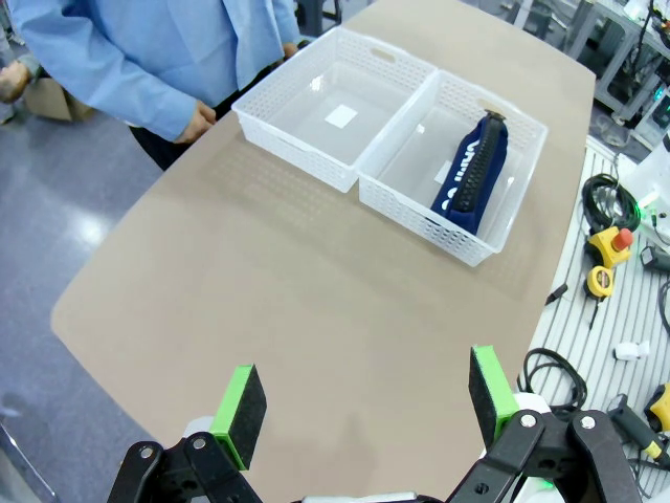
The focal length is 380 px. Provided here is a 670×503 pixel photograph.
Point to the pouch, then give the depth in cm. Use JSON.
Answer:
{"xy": [470, 173], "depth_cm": 47.6}

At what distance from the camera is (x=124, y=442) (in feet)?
3.787

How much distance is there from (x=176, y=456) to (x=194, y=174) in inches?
20.84

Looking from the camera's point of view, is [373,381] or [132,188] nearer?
[373,381]

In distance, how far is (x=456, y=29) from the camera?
0.785 metres

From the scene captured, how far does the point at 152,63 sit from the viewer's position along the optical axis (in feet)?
1.762

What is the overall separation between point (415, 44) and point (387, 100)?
0.725ft

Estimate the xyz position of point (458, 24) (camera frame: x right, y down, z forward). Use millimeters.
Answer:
(301, -585, 797)

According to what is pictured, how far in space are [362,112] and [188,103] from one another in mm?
298

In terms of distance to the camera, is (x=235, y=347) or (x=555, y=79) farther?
(x=555, y=79)

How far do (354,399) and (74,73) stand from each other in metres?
0.613

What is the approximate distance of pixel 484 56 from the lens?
2.440 ft

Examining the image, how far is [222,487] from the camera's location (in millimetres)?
78

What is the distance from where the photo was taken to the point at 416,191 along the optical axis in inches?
22.07

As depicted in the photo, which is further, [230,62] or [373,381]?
[230,62]

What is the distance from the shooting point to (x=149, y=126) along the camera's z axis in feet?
1.822

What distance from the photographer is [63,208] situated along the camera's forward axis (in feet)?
5.091

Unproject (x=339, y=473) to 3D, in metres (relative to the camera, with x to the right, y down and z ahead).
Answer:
(0.002, 0.250, 0.393)
